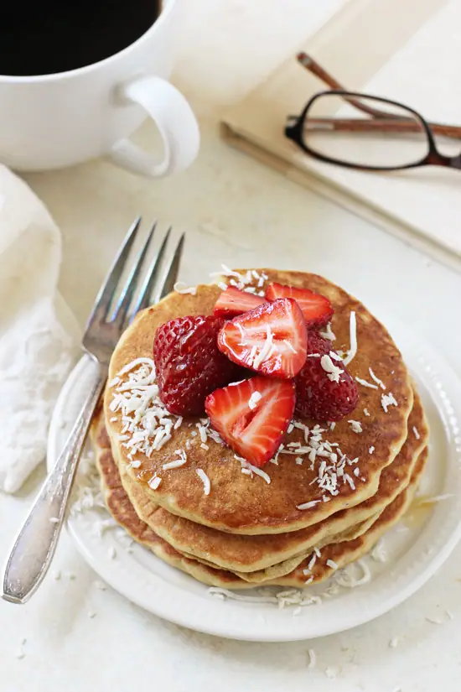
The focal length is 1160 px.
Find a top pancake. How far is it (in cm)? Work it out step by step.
Position in the image: (286, 476)
Edge pixels: (115, 451), (411, 403)
Size in pixels = √((411 − 115)² + (451 − 403)²) = 300 px
Physical size ≈ 10.4 cm
Distance = focal length × physical size / size in pixels = 1160 × 10.4 / 300 = 40.2 cm
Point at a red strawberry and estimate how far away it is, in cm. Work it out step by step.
Position in the image: (190, 363)
Edge pixels: (188, 414), (193, 317)
Size in pixels = √((193 − 188)² + (414 − 317)²) = 97 px
Physical size ≈ 3.3 cm
Distance = focal length × physical size / size in pixels = 1160 × 3.3 / 97 = 39.5 cm
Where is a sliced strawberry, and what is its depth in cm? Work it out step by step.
Position in the image: (267, 339)
Edge pixels: (218, 342), (307, 336)
Size in pixels = √((307 − 218)² + (342 − 336)²) = 89 px
Physical size ≈ 3.0 cm
Distance = focal length × physical size / size in pixels = 1160 × 3.0 / 89 = 39.1 cm
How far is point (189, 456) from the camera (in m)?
0.402
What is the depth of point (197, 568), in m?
0.405
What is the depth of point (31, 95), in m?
0.446
